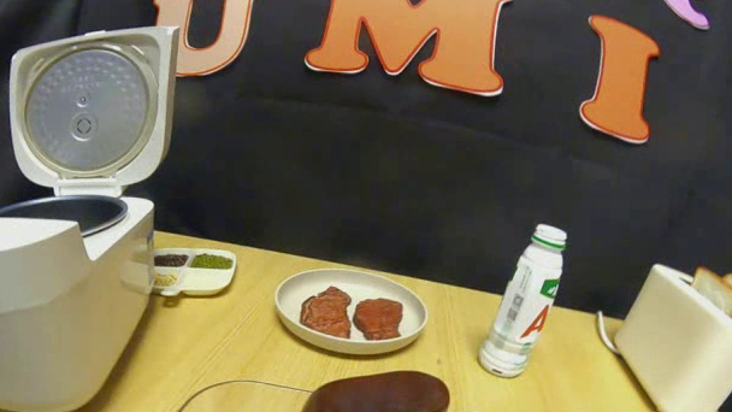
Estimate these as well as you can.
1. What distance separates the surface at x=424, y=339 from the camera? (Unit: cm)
Roughly 44.5 cm.
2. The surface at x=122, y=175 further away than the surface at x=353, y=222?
No.
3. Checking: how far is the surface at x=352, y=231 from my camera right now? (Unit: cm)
Roughly 71.0 cm.
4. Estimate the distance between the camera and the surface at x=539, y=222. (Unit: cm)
Roughly 64.7 cm.
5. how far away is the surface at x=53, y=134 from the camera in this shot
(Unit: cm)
Roughly 36.1 cm.
